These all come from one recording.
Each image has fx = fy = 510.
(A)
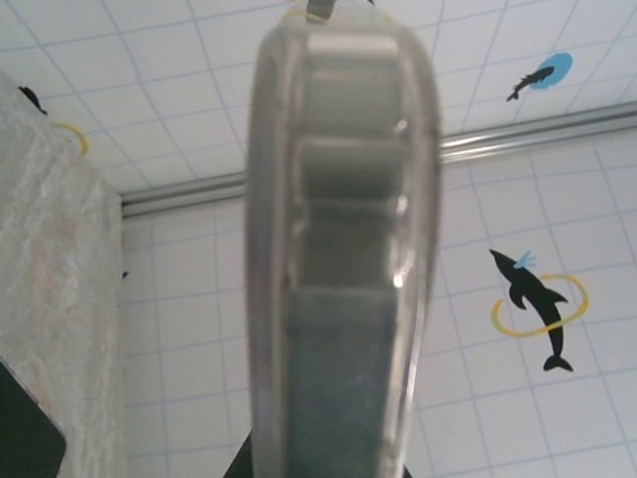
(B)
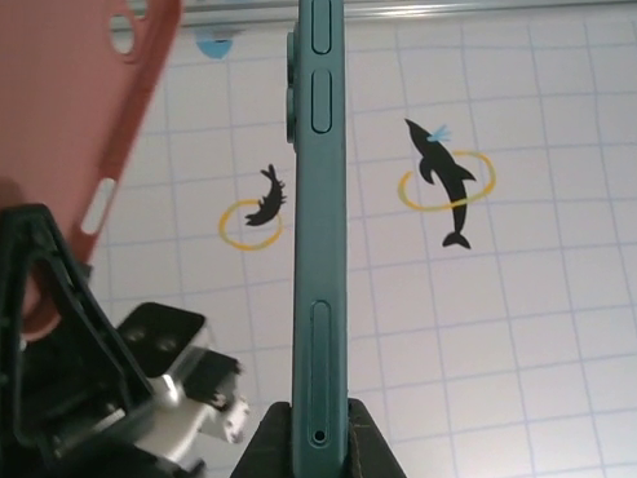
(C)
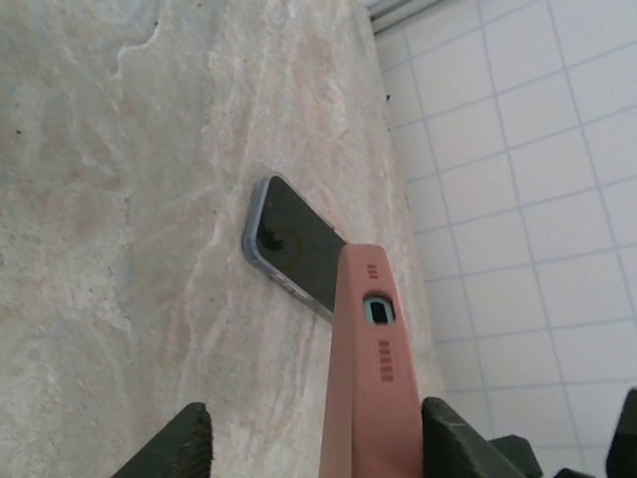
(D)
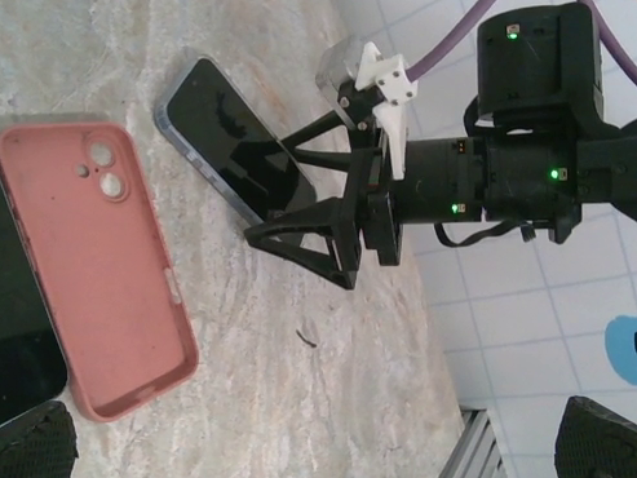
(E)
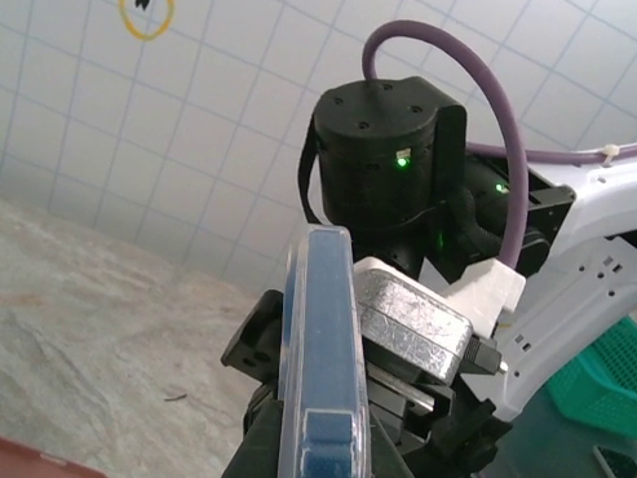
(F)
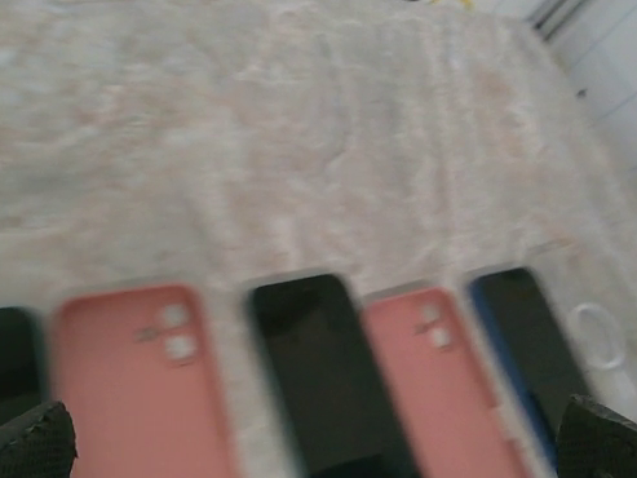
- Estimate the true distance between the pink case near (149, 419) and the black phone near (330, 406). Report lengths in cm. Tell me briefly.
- approx 9.5cm
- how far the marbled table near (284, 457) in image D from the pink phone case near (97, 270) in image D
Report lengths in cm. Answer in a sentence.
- I'd say 18.4cm.
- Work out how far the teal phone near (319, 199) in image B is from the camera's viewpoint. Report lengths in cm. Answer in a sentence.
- I'd say 7.7cm.
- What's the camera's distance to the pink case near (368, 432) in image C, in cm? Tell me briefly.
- Around 8.2cm.
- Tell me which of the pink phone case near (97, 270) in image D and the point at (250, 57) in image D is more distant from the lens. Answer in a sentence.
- The point at (250, 57) in image D lies farther out.
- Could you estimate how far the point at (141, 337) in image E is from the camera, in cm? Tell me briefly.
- 56.6cm or so.
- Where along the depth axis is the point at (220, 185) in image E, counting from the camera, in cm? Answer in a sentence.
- The depth is 74.3cm.
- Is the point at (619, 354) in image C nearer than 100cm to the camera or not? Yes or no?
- yes
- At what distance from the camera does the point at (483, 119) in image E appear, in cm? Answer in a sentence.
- That's 70.2cm.
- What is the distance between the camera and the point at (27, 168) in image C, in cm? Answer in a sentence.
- I'd estimate 23.1cm.
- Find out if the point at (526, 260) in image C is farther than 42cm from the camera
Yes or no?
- yes
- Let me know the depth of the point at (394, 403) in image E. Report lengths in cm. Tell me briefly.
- Roughly 20.9cm from the viewpoint.
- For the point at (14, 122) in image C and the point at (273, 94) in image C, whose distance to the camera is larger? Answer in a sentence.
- That's the point at (273, 94) in image C.
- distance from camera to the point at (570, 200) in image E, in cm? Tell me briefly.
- 30.4cm, roughly.
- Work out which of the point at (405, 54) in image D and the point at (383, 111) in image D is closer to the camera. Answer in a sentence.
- The nearer one is the point at (383, 111) in image D.
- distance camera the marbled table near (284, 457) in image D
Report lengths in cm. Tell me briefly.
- Maybe 34.5cm.
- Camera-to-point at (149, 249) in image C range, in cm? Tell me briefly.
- Estimated at 27.8cm.
